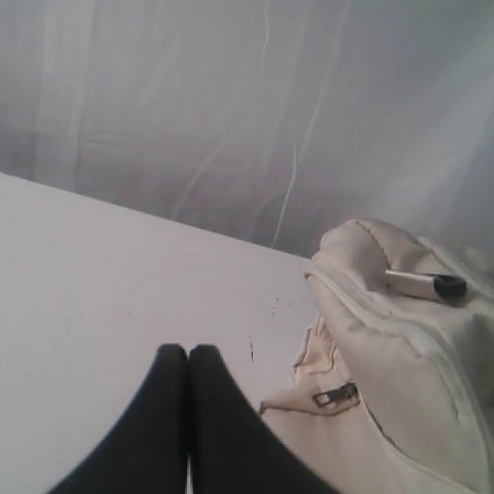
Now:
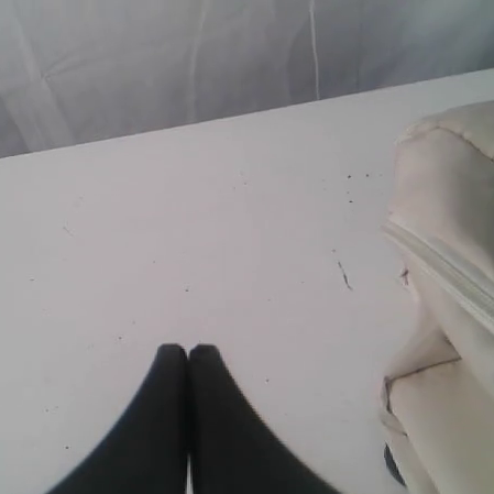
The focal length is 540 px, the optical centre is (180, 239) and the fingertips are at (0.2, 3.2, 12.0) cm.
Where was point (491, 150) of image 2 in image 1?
[383, 243]
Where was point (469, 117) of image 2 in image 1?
[378, 224]
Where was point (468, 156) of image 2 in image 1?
[369, 243]
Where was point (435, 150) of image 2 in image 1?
[352, 233]
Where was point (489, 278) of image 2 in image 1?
[360, 289]
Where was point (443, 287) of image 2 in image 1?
[332, 289]
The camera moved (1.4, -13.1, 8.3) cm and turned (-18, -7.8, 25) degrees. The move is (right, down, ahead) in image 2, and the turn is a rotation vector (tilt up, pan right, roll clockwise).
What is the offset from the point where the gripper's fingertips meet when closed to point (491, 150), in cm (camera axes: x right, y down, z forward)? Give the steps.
Match in image 1: (383, 243)
Lens distortion: small
With the camera's turn undone = (383, 243) rotated by (18, 7.8, -25) degrees = (430, -52)
Shift in y = -52 - 150 = -202 px
Pixels from centre = -52 - 239 = -291 px
Depth = (focal length * move down - pixels from centre * move ahead) / shift = (540 * (-13.1) - (-291) * 8.3) / (-202) = (-7074 - (-2415.3)) / (-202) = -4658.7 / (-202) = 23.1 cm
Right of the camera ≈ 13.2 cm
Down from the camera ≈ -3.7 cm
From the fingertips = (right, down, depth) - fingertips = (13.2, -3.7, 23.1) - (0.2, 3.2, 12.0) = (13.0, -6.9, 11.1) cm
Is that point where the fingertips would close? no
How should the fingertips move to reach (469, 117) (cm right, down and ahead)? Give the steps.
Match in image 1: (378, 224)
Lens distortion: small
With the camera's turn undone = (378, 224) rotated by (18, 7.8, -25) degrees = (417, -71)
Shift in y = -71 - 117 = -188 px
Pixels from centre = -71 - 239 = -310 px
Depth = (focal length * move down - pixels from centre * move ahead) / shift = (540 * (-13.1) - (-310) * 8.3) / (-188) = (-7074 - (-2573)) / (-188) = -4501 / (-188) = 23.9 cm
Right of the camera ≈ 12.6 cm
Down from the camera ≈ -5.3 cm
From the fingertips = (right, down, depth) - fingertips = (12.6, -5.3, 23.9) - (0.2, 3.2, 12.0) = (12.4, -8.5, 11.9) cm
Is that point where the fingertips would close? no
